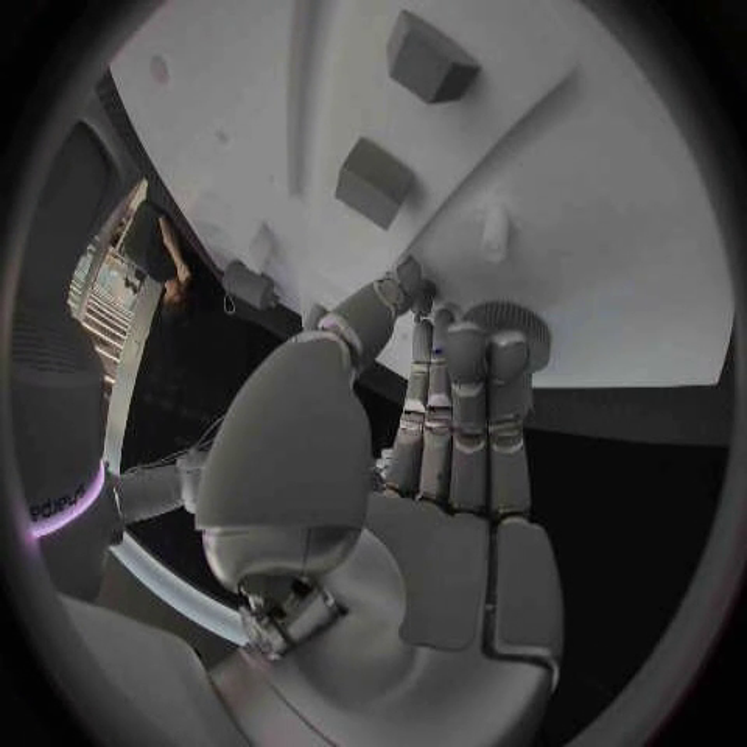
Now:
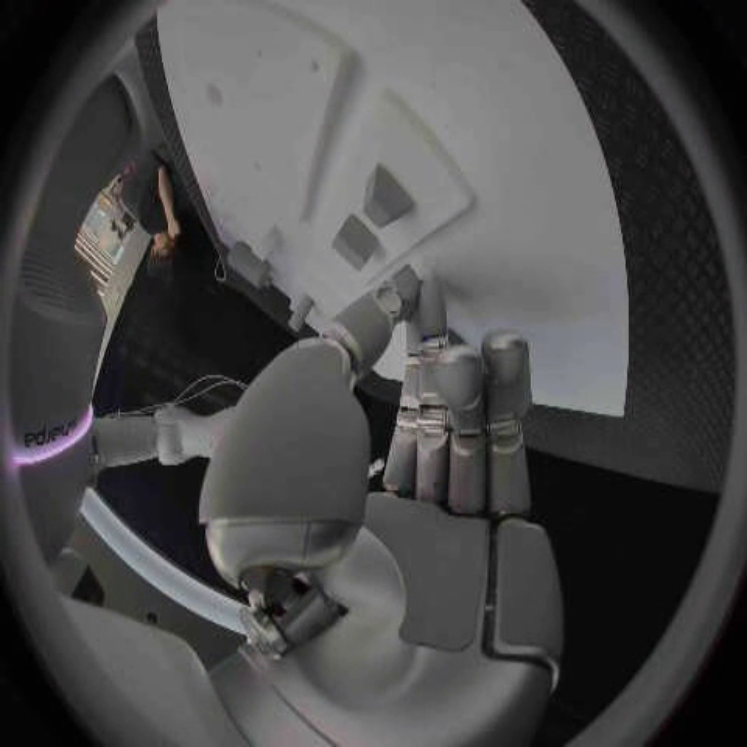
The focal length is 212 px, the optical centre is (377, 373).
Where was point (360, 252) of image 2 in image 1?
[385, 192]
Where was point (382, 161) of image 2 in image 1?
[406, 17]
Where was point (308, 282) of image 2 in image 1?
[316, 285]
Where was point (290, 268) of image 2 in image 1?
[292, 275]
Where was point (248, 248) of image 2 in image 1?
[242, 264]
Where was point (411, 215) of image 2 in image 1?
[470, 105]
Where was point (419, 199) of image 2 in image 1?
[483, 70]
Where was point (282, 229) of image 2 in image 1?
[272, 223]
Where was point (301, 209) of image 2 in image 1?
[286, 174]
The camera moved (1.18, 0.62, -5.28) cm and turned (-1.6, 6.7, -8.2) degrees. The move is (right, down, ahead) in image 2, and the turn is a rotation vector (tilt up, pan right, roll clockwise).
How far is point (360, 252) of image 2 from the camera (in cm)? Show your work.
In image 1: (385, 192)
Lens distortion: too large to triangulate
Depth: about 11.0 cm
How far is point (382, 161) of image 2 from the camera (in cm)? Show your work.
In image 1: (406, 17)
Lens distortion: too large to triangulate
Depth: about 7.3 cm
